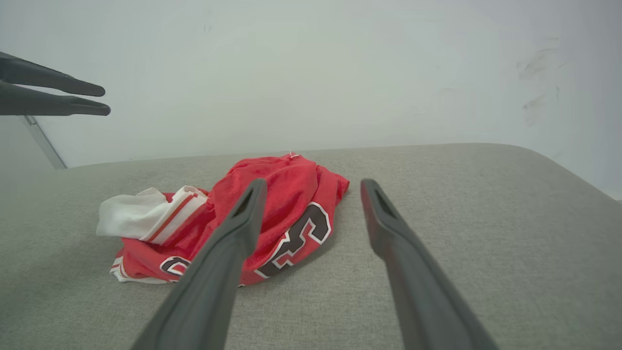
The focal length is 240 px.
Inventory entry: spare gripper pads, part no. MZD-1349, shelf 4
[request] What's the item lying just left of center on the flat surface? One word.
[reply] Jersey
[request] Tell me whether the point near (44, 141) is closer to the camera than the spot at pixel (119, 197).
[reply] no
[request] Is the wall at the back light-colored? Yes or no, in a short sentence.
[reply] Yes, the back wall is a pale, whitish color.
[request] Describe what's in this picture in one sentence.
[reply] A crumpled red, white and black garment lies on a gray surface in front of a pale wall, with dark gripper fingers in the foreground and another pair at the upper left.
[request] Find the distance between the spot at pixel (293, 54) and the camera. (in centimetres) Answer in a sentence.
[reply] The depth is 54.3 centimetres.
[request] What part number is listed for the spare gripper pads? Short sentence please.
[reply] The part number listed is MZD-1349.
